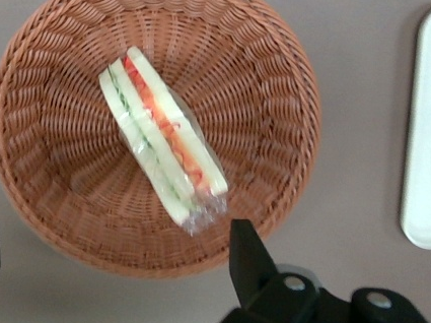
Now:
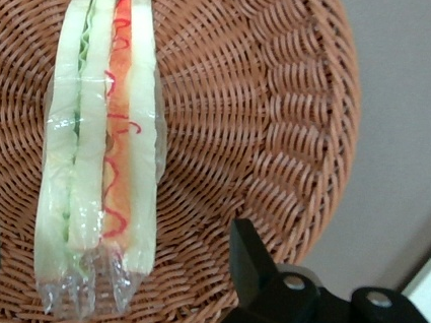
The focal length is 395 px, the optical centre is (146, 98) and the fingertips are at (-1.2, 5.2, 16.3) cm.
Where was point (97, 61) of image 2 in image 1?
[136, 104]
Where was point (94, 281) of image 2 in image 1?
[205, 208]
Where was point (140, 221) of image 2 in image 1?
[208, 170]
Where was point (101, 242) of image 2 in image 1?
[195, 189]
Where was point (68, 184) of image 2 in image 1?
[163, 173]
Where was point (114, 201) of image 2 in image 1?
[189, 167]
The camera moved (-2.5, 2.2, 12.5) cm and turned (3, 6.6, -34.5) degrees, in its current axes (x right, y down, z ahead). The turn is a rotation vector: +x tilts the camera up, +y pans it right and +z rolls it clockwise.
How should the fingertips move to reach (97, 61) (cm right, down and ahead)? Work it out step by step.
In image 1: (136, 104)
Lens distortion: small
With the camera's turn undone = (136, 104) rotated by (-3, -6.6, 34.5) degrees = (85, 103)
Shift in y = 103 - 61 = 42 px
Pixels from centre = 103 - 98 = 5 px
Depth = (focal length * move down - pixels from centre * move ahead) / shift = (395 * 2.2 - 5 * 12.5) / 42 = (869 - 62.5) / 42 = 806.5 / 42 = 19.2 cm
Right of the camera = (x - centre x) * depth / focal length = (97 - 146) * 19.2 / 395 = -2.4 cm
Down from the camera = (y - centre y) * depth / focal length = (61 - 98) * 19.2 / 395 = -1.8 cm
From the fingertips = (right, down, depth) - fingertips = (-2.4, -1.8, 19.2) - (-1.2, 5.2, 16.3) = (-1.2, -7.0, 2.9) cm
Would the fingertips close on that exact spot? no
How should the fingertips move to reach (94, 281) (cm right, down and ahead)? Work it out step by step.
In image 1: (205, 208)
Lens distortion: small
With the camera's turn undone = (205, 208) rotated by (-3, -6.6, 34.5) degrees = (83, 230)
Shift in y = 230 - 281 = -51 px
Pixels from centre = 230 - 98 = 132 px
Depth = (focal length * move down - pixels from centre * move ahead) / shift = (395 * 2.2 - 132 * 12.5) / (-51) = (869 - 1650) / (-51) = -781 / (-51) = 15.3 cm
Right of the camera = (x - centre x) * depth / focal length = (94 - 146) * 15.3 / 395 = -2.0 cm
Down from the camera = (y - centre y) * depth / focal length = (281 - 98) * 15.3 / 395 = 7.1 cm
From the fingertips = (right, down, depth) - fingertips = (-2.0, 7.1, 15.3) - (-1.2, 5.2, 16.3) = (-0.8, 1.9, -1.0) cm
Would the fingertips close on that exact spot? maybe
